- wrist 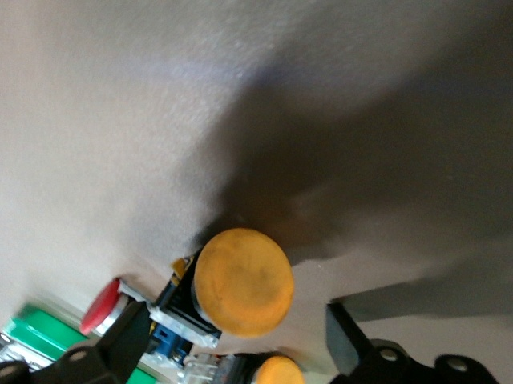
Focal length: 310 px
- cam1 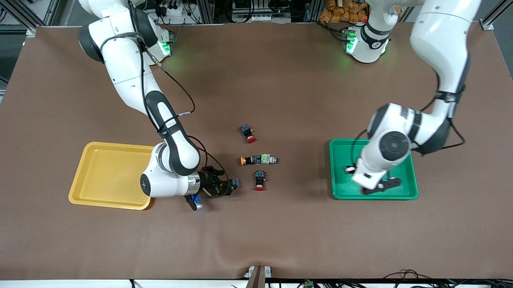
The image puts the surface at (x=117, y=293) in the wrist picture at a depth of 210 millimeters.
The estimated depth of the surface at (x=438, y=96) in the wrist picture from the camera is 66 millimeters.
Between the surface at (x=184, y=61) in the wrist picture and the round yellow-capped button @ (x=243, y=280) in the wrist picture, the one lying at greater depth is the round yellow-capped button @ (x=243, y=280) in the wrist picture.
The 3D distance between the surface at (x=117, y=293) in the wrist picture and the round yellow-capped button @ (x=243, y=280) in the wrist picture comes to 143 millimeters.
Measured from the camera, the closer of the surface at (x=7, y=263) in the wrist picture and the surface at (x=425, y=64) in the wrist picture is the surface at (x=425, y=64) in the wrist picture.
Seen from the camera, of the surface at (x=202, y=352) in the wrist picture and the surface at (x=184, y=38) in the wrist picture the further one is the surface at (x=202, y=352) in the wrist picture.
